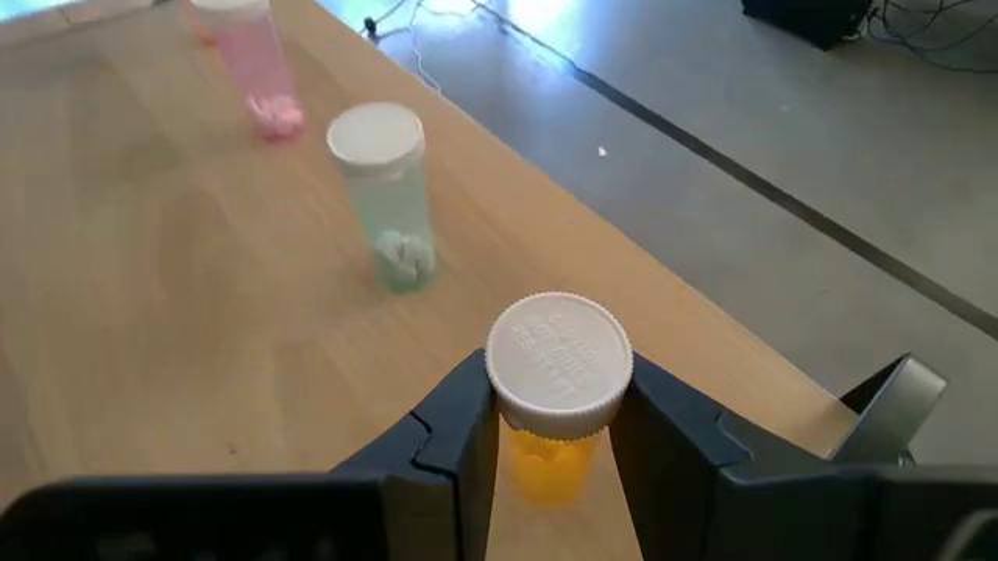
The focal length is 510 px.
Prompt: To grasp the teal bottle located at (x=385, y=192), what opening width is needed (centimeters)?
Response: The breadth of the teal bottle located at (x=385, y=192) is about 2.3 cm.

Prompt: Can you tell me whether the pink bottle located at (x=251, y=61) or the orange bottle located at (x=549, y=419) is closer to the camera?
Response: Comparing the pink bottle located at (x=251, y=61) with the orange bottle located at (x=549, y=419), the nearer to the camera is the orange bottle.

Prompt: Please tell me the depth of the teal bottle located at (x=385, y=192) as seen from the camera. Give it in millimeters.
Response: From where the picture was taken, the teal bottle located at (x=385, y=192) is about 143 mm away.

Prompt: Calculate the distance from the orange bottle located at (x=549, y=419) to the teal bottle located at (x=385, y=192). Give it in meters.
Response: From the orange bottle located at (x=549, y=419) to the teal bottle located at (x=385, y=192) it is 0.086 m.

